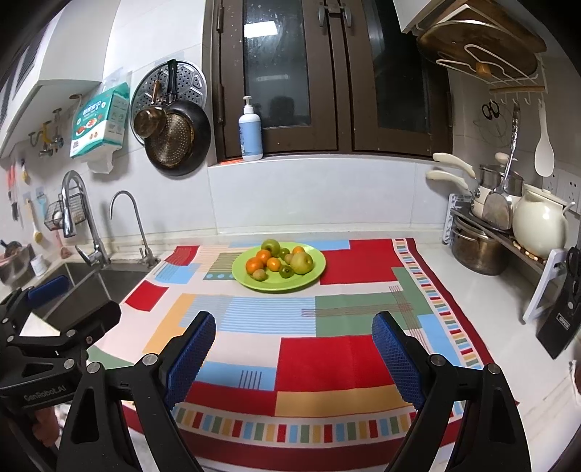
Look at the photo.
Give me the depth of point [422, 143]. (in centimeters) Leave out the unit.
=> 55.7
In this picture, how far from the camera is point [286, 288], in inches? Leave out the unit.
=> 17.0
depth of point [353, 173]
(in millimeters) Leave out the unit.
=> 559
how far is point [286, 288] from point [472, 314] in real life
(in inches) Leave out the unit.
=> 15.2
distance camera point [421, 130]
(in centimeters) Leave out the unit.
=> 54.3
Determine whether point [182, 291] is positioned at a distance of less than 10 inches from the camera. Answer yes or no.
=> No
